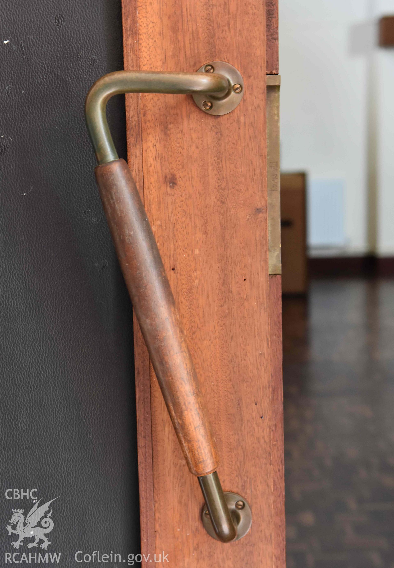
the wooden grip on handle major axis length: 11 inches.
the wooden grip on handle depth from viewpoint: 32 inches.
